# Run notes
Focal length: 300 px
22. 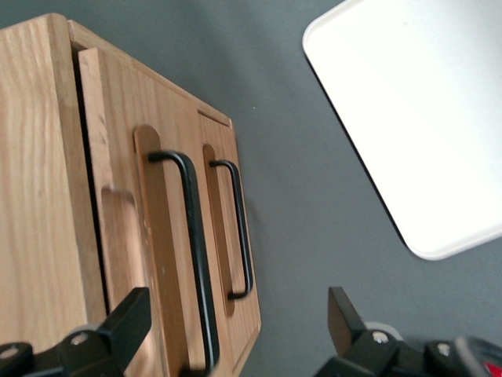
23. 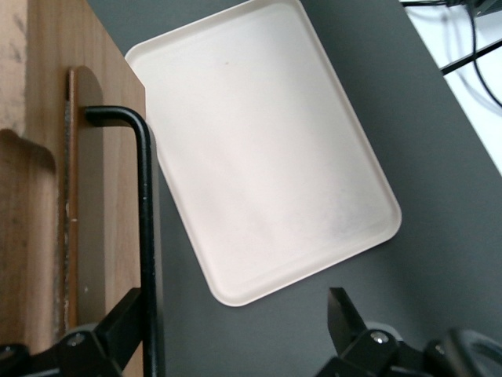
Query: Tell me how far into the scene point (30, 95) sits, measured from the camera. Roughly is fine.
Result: Approximately 5 in
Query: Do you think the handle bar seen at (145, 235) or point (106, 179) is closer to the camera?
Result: The handle bar seen at (145, 235)
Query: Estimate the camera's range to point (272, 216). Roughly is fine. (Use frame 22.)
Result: Approximately 19 in
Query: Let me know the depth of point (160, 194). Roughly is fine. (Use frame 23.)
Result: Approximately 16 in
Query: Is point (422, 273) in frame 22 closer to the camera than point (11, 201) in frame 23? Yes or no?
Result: No
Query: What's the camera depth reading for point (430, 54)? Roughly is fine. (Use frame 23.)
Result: Approximately 17 in
